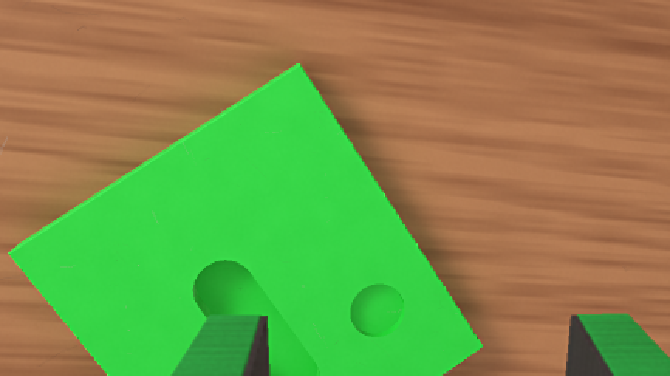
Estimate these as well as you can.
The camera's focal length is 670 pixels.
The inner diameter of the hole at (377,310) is 0.8 in.
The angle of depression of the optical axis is 76°.
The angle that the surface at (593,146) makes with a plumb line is 90°.
